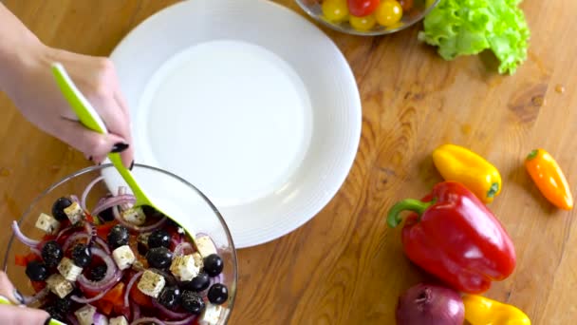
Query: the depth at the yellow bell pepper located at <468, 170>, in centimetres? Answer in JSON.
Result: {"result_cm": 90.5}
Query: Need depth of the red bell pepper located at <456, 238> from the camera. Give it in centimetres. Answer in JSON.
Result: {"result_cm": 87.6}
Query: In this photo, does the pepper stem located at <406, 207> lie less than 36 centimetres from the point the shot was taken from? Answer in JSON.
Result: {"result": false}
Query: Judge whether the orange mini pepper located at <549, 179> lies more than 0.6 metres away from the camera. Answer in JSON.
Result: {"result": true}
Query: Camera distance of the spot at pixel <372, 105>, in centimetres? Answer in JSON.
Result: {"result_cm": 94.4}
